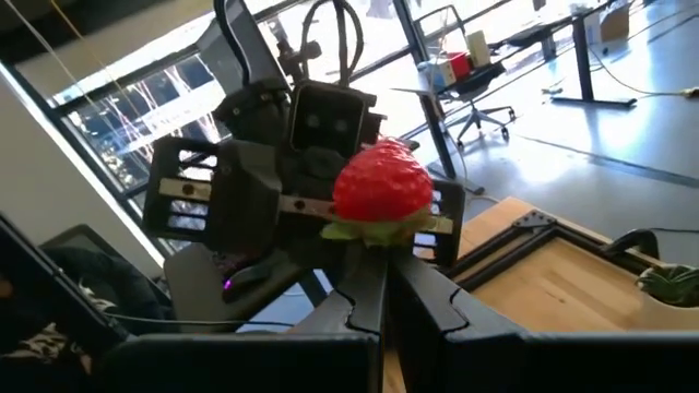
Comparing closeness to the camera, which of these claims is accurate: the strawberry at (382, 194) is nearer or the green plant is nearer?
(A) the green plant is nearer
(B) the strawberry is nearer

(B)

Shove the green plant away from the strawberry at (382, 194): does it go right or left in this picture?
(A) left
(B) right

(B)

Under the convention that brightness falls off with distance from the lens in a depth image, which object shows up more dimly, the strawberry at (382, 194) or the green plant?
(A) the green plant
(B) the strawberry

(A)

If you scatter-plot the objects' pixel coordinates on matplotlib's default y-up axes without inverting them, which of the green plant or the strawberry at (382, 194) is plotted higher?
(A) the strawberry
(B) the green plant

(B)

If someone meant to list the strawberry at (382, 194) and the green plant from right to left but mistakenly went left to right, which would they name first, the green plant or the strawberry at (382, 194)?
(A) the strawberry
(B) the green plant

(A)

